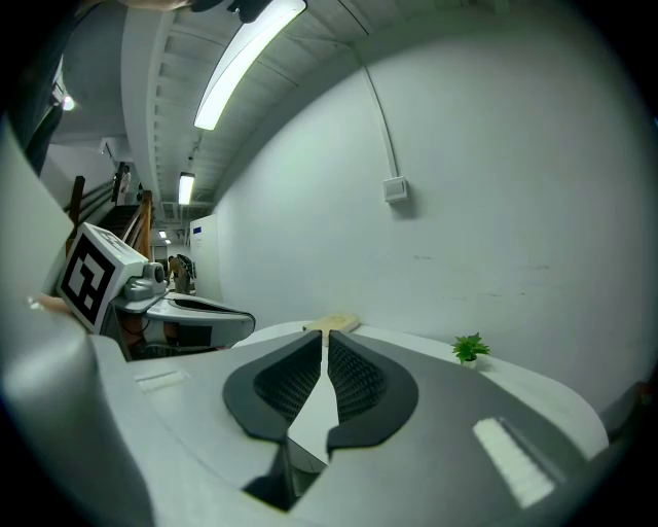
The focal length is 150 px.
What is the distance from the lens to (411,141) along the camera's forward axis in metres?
0.488

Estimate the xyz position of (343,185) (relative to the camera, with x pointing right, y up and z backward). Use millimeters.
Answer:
(72, 360, -716)

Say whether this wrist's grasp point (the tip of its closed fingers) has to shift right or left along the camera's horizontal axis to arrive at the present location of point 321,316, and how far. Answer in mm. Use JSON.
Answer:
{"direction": "left", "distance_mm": 40}

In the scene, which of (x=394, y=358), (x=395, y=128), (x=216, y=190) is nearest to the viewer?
(x=394, y=358)

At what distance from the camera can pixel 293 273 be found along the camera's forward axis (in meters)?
1.032

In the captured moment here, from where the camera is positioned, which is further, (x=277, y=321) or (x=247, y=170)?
(x=247, y=170)

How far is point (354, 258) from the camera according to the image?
71.9 cm

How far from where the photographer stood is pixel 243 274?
1678 millimetres

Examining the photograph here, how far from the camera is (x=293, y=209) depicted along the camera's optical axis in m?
0.975

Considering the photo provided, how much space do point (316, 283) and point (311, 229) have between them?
319 millimetres

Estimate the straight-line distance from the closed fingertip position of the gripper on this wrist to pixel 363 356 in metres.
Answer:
0.041

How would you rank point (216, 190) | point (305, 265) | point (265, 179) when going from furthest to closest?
point (216, 190) → point (265, 179) → point (305, 265)

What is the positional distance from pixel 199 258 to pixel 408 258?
3.672m

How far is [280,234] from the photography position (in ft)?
3.586

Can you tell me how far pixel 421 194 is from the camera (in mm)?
504

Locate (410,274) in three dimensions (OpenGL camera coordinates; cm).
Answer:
(31.7, -5.9, -56.1)

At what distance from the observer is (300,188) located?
35.94 inches

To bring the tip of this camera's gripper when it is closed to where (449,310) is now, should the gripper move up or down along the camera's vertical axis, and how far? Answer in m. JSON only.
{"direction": "down", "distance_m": 0.134}

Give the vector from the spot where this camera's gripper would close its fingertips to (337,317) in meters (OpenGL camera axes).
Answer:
(0.049, -0.231, -0.620)

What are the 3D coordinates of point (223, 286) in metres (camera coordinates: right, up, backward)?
(-1.878, -0.489, -2.430)

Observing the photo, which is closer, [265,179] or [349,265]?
[349,265]

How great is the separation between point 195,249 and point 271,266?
281.0 cm

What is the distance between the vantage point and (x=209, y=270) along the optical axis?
2636mm

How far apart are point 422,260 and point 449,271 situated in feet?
0.352

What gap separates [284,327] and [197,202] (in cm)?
337.4

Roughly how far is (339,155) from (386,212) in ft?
1.303
